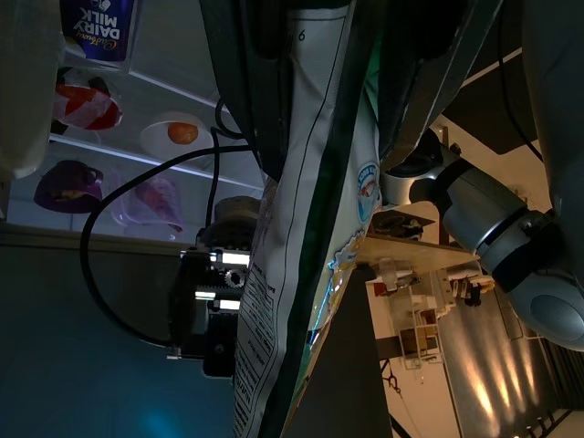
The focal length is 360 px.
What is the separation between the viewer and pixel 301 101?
0.07 meters

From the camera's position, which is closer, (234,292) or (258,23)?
(258,23)

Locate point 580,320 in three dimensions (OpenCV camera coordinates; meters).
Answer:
(0.220, 0.072, 0.272)

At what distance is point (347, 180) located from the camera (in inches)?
2.73

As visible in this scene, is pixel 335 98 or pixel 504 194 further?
pixel 504 194

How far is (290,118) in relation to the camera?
0.07 metres

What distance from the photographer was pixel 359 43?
0.212 feet

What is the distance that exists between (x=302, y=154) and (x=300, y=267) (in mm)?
22

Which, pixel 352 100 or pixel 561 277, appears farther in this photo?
pixel 561 277

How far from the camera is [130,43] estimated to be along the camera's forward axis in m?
0.40

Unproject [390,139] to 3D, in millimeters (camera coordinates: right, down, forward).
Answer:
(20, -18, 75)

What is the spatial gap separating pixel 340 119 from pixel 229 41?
0.02 meters

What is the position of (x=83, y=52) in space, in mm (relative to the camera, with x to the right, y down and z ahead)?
(-223, -185, 381)

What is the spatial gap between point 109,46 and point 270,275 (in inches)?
16.30

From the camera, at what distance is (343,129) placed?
0.224 feet

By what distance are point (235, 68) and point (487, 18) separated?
4.5 cm

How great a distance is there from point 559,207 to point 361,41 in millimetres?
291

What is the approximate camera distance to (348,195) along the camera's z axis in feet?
0.23

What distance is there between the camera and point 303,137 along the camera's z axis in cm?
7.1

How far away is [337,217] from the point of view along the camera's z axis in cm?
7.0

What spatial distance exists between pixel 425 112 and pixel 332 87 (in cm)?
2.0
